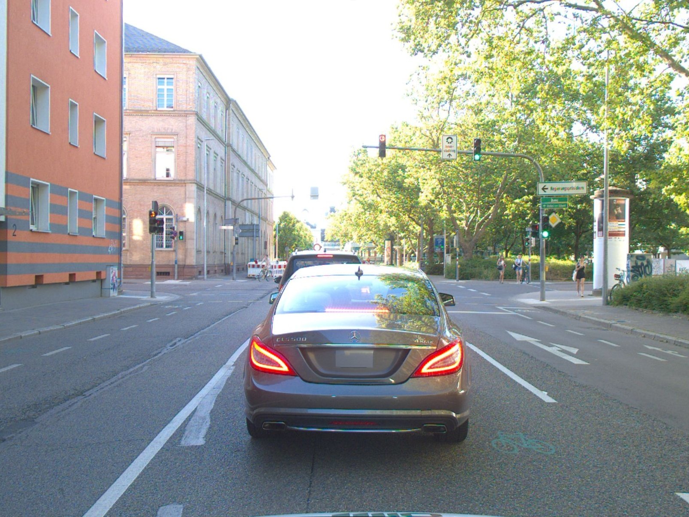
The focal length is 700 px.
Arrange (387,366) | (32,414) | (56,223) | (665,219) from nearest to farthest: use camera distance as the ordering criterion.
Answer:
(387,366), (32,414), (56,223), (665,219)

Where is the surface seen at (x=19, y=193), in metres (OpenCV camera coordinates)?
(-8.61, -1.64, 18.48)

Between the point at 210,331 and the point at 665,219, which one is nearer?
the point at 210,331

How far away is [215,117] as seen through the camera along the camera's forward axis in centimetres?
5246

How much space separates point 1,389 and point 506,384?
240 inches

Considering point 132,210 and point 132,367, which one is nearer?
point 132,367

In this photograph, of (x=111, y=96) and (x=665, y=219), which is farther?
(x=665, y=219)

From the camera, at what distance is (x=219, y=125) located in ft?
176

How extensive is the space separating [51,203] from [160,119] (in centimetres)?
2470

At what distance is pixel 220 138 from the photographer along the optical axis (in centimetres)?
5311

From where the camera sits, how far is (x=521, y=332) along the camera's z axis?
1495cm

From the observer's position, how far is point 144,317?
60.4 ft

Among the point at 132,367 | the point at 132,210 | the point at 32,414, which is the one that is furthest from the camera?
the point at 132,210

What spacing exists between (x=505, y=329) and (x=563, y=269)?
34.5 m

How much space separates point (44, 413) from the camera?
281 inches

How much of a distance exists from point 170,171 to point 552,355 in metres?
37.2

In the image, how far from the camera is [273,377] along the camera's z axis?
4991 mm

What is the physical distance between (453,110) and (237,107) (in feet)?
59.5

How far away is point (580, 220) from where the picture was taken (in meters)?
58.1

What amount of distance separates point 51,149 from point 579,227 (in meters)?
47.2

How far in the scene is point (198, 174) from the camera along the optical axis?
4602cm

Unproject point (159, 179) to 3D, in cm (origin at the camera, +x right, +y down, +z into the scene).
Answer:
(-1180, -476, 4438)

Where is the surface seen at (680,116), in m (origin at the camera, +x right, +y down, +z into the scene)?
(8.02, -3.23, 16.51)
